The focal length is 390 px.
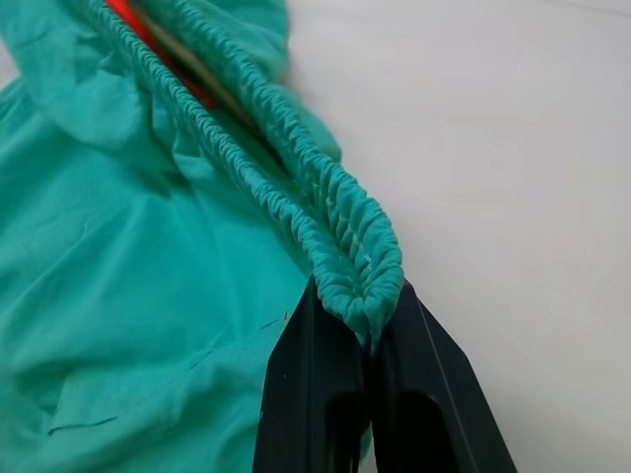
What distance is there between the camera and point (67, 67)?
17.8 centimetres

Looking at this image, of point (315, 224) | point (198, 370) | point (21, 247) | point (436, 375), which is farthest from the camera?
point (21, 247)

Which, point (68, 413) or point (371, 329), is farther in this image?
point (68, 413)

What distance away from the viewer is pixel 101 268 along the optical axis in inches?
6.01

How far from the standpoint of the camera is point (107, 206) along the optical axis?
0.17 m

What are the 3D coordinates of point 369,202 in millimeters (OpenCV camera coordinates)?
(11, -7, 75)

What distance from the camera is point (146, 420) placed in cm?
11.6

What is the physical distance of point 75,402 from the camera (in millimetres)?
130

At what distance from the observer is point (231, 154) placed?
9.9 centimetres

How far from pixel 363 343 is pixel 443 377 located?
0.01 meters

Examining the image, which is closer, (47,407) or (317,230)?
(317,230)

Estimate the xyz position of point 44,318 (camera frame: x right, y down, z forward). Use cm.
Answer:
(-10.0, 3.1, 14.5)

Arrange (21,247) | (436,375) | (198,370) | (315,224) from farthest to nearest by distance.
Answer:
(21,247) > (198,370) > (315,224) > (436,375)

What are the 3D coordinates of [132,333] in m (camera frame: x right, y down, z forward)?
(-0.061, 0.034, 0.133)

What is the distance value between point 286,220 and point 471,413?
50 mm

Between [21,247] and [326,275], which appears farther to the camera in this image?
[21,247]

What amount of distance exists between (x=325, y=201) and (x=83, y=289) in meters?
0.12

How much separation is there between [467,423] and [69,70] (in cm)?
20.9

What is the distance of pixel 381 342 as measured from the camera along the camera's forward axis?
0.06m

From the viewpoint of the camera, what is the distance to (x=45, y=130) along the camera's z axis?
0.591 feet

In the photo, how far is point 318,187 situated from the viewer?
8.5cm

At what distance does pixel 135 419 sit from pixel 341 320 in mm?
89
